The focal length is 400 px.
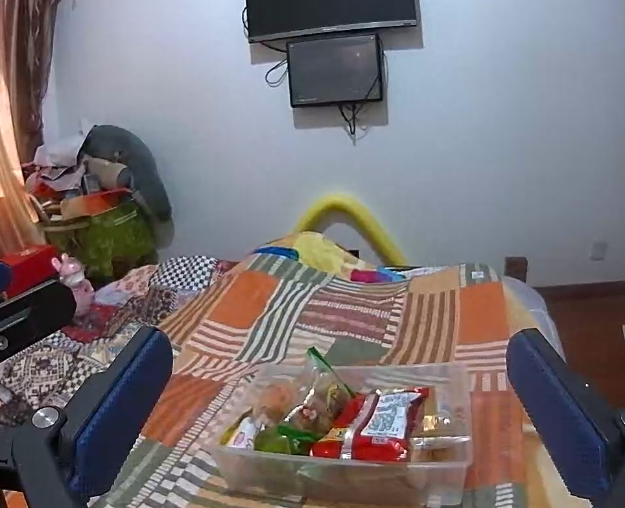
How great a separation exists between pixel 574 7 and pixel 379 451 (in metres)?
1.84

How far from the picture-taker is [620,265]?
155.4cm

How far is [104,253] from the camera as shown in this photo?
163.1 centimetres

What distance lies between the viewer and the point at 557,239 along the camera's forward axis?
1597 millimetres

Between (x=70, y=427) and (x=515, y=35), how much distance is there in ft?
5.91

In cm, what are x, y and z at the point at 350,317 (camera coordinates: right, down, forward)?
(7.6, 12.9, 80.4)

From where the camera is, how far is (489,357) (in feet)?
2.04

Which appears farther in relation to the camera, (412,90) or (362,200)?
(362,200)

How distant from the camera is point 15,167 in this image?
1567 mm

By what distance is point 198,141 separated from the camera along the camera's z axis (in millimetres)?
1817

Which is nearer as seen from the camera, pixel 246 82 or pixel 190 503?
pixel 190 503

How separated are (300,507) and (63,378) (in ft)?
2.43

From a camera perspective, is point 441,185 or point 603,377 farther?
point 441,185

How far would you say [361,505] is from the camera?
13.31 inches

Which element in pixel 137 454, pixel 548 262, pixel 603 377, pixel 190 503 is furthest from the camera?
pixel 548 262

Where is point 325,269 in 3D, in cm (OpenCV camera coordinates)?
(3.4, 4.0, 103.8)

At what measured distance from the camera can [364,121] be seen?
161.6 centimetres

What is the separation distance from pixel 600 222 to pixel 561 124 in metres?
0.51

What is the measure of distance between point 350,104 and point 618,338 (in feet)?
5.02

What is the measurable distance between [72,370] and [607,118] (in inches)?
83.99

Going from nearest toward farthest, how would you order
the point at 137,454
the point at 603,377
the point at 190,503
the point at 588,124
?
the point at 190,503, the point at 137,454, the point at 603,377, the point at 588,124

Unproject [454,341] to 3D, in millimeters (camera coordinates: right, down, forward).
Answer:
(258, 164, 696)

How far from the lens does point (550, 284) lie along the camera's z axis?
5.515 ft
